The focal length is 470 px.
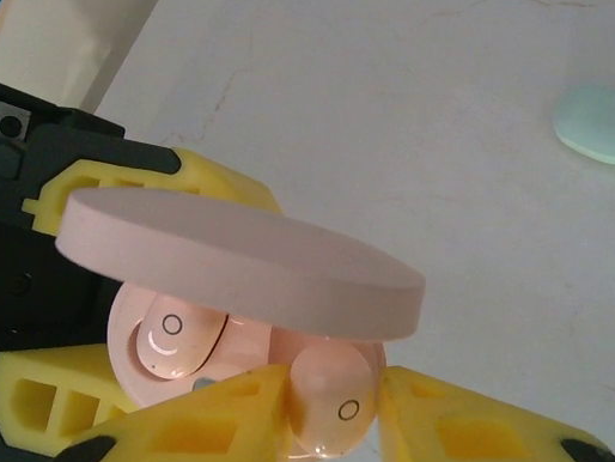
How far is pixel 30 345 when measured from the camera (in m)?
0.123

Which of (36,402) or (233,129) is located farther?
(233,129)

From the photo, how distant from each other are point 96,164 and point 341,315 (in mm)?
77

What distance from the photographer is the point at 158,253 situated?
0.212 ft

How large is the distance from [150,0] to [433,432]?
692mm

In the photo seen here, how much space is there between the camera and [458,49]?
364 mm

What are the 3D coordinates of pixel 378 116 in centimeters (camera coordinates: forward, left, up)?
(39.5, -6.1, 9.7)

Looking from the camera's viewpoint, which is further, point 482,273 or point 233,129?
point 233,129

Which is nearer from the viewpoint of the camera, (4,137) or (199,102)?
(4,137)

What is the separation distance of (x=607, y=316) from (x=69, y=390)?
297 millimetres

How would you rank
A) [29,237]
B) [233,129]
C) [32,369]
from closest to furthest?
1. [32,369]
2. [29,237]
3. [233,129]

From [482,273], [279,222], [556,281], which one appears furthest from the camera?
[482,273]

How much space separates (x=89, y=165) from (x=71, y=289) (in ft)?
0.169

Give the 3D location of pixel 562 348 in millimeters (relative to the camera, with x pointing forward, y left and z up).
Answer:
(295, -164, -76)

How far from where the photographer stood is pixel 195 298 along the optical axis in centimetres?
6.4

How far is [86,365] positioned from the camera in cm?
11.6

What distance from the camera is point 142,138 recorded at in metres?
0.568

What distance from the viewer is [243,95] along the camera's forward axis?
0.487m

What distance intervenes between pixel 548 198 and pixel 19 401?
0.312 metres

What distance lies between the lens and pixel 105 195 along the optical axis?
7.7 centimetres

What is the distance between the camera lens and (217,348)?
9.6cm

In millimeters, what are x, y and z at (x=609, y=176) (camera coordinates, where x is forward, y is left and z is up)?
(294, -196, 35)

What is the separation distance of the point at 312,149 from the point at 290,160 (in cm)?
2.6
